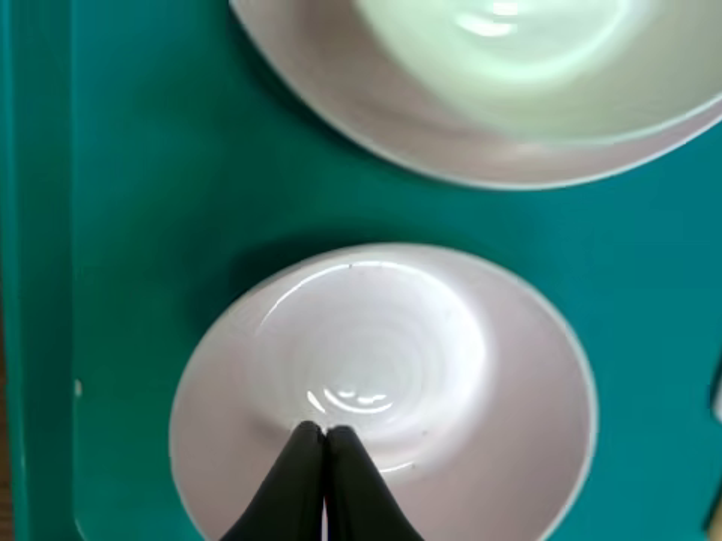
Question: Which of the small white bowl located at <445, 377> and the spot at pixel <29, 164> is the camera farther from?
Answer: The small white bowl located at <445, 377>

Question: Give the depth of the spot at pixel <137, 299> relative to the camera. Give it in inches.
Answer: 6.5 inches

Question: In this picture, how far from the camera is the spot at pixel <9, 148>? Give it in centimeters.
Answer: 13.6 centimeters

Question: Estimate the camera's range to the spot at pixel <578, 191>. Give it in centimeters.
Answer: 17.2 centimeters

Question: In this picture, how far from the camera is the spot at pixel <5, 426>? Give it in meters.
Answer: 0.177 meters

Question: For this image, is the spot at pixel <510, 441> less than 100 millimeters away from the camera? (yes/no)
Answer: No

